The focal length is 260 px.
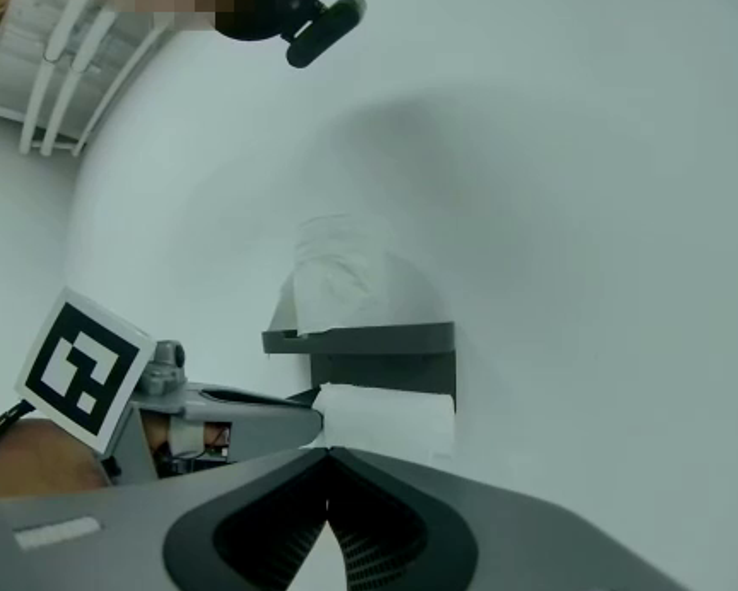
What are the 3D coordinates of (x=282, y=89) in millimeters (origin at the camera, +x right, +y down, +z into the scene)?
(-136, -364, 375)

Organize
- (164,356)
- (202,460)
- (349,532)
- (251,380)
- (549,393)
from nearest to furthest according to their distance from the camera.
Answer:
(349,532)
(202,460)
(164,356)
(549,393)
(251,380)

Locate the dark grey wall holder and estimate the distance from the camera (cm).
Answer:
(371,351), 18.7 cm

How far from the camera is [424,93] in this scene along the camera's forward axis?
0.957 ft

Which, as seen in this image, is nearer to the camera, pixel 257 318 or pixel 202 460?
pixel 202 460

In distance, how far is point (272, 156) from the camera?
363 mm

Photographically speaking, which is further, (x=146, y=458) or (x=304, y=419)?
(x=304, y=419)

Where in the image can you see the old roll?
[385, 419]

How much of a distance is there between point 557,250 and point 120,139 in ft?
4.957

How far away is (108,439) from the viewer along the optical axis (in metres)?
0.073

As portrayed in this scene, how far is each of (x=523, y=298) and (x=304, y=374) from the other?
26.1 cm

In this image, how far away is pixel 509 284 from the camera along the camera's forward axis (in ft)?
0.805

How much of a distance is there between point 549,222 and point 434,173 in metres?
0.130

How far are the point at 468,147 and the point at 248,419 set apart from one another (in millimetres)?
333

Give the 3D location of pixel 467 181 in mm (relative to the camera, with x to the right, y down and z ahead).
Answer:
(107, -122, 267)

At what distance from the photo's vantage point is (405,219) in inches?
11.25

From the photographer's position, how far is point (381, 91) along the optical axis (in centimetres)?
31.1

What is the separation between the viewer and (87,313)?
3.24 inches

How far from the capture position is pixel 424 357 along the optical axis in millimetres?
262
